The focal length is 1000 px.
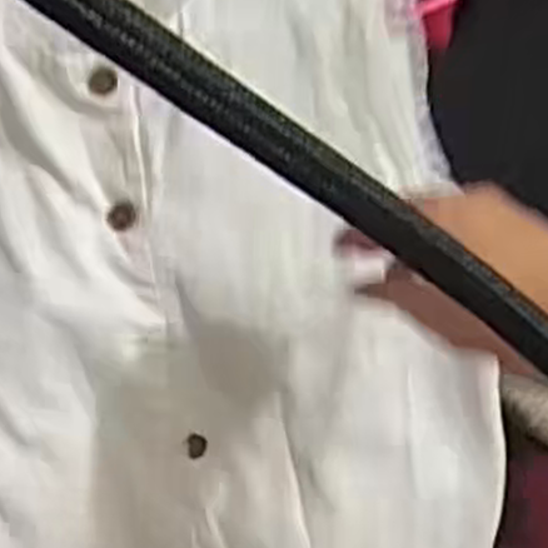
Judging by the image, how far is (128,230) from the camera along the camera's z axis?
62.4cm

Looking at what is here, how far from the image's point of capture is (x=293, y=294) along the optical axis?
625mm

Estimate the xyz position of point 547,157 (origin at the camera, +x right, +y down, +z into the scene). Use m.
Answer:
(0.162, -0.068, 0.646)

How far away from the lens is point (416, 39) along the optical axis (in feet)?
2.031

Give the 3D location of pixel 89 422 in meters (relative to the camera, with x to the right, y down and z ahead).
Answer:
(-0.119, 0.095, 0.632)

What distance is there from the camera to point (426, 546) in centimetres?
66.6

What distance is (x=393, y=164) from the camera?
617 millimetres

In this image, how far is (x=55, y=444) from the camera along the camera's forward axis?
2.058ft

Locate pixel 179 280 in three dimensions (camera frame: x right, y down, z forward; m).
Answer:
(-0.059, 0.004, 0.622)

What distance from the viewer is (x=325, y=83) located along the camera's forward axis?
0.618m

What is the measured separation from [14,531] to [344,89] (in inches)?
13.53

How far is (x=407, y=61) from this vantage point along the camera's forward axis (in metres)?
0.618

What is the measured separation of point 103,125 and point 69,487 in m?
0.232

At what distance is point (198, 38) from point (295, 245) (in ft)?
0.441

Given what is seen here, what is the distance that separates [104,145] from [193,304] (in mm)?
112

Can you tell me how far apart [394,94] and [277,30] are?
0.078 m

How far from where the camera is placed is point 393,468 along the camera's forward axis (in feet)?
2.133

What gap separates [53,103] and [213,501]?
275 mm
